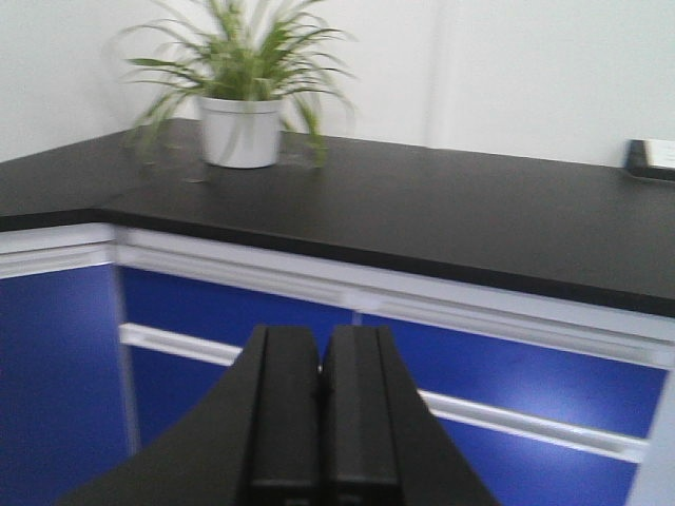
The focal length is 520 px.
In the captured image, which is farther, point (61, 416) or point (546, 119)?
point (546, 119)

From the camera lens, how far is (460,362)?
720mm

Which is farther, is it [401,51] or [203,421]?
[401,51]

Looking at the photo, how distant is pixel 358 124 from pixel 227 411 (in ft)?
4.279

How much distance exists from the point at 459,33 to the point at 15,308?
105.6 cm

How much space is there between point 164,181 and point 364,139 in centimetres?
60.8

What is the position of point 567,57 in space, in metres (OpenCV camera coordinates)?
(0.544, -0.389, 1.173)

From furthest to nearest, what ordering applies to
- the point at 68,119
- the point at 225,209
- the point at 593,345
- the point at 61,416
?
the point at 68,119
the point at 61,416
the point at 225,209
the point at 593,345

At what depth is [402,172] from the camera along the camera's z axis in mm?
1055

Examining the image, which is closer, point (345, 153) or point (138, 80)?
point (345, 153)

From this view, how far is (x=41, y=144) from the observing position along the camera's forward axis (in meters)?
1.058

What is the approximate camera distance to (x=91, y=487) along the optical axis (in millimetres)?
69

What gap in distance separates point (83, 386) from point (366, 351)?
0.893m

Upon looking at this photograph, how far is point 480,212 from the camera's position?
2.742 ft

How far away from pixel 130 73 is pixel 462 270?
0.989 metres

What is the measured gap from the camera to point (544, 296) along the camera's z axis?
0.638 metres

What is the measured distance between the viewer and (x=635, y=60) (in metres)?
1.141

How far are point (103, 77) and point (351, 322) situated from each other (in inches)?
33.66

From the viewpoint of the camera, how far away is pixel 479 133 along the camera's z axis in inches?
50.33

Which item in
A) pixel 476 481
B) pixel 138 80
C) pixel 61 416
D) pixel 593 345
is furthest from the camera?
pixel 138 80

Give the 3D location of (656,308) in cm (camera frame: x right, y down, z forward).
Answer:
(37.6, 8.9, 59.4)

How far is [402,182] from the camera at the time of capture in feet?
3.198

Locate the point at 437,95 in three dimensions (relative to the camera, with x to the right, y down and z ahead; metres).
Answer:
(0.273, -0.330, 1.269)
